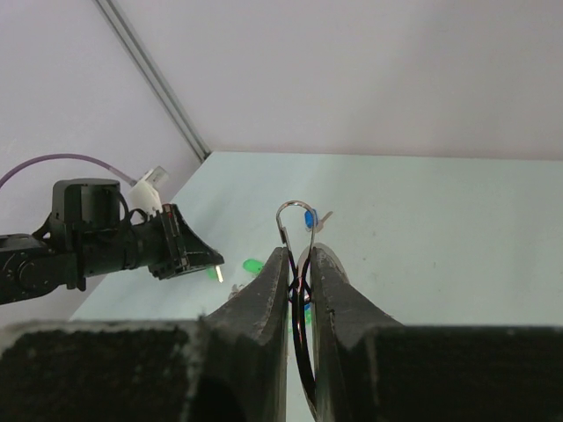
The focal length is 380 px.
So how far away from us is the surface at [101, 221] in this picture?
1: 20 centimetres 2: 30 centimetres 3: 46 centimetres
3
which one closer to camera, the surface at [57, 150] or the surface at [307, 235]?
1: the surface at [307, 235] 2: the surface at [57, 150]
1
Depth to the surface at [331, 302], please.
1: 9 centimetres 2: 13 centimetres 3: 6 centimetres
1
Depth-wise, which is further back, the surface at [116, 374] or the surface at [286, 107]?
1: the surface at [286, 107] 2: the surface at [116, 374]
1
